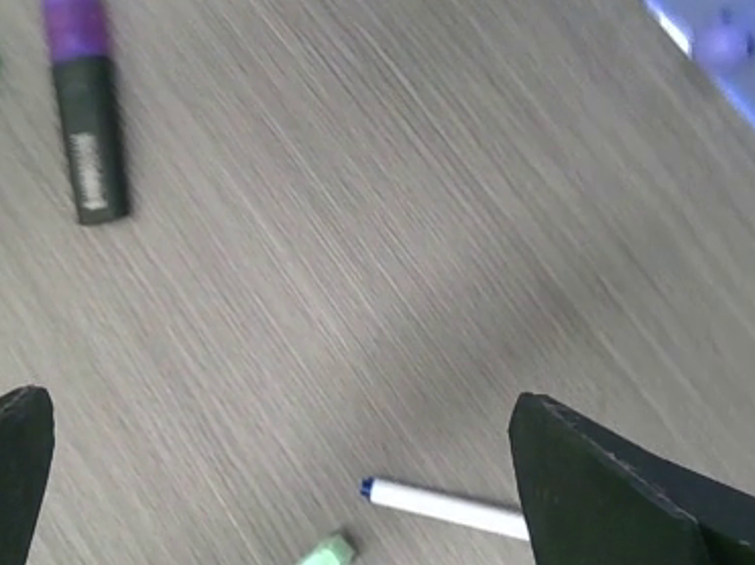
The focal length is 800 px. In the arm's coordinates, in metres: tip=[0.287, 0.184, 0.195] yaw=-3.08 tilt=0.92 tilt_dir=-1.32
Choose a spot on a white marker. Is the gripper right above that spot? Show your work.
White marker: pixel (444, 507)
Where the gripper would land: (389, 367)
Offset right in the image ≈ 0.023 m
Offset up in the image ≈ -0.055 m
Image right, in the arm's axes = (cos(yaw), sin(yaw)) = (cos(-3.08), sin(-3.08)) = (-0.998, -0.062)
Image up, in the arm's axes = (-sin(yaw), cos(yaw)) = (0.062, -0.998)
Move = offset right × image right + offset up × image up = 0.023 × (-0.998, -0.062) + (-0.055) × (0.062, -0.998) = (-0.026, 0.053) m
Target = tip + move = (0.287, 0.184) + (-0.026, 0.053) = (0.261, 0.237) m
Distance to move = √((-0.026)² + 0.053²) = 0.059 m
Lined up (within 0.02 m)? 0.059 ≥ 0.02, so no
